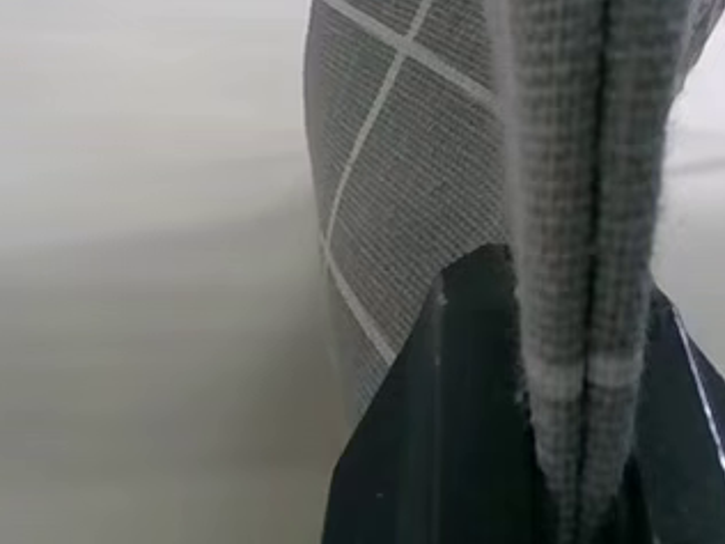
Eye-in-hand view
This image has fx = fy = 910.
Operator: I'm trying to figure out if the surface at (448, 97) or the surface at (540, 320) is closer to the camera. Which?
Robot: surface at (540, 320)
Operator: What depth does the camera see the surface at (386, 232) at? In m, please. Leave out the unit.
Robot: 0.115
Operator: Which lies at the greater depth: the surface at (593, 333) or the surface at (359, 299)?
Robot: surface at (359, 299)
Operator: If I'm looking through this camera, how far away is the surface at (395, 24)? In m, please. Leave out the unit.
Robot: 0.118
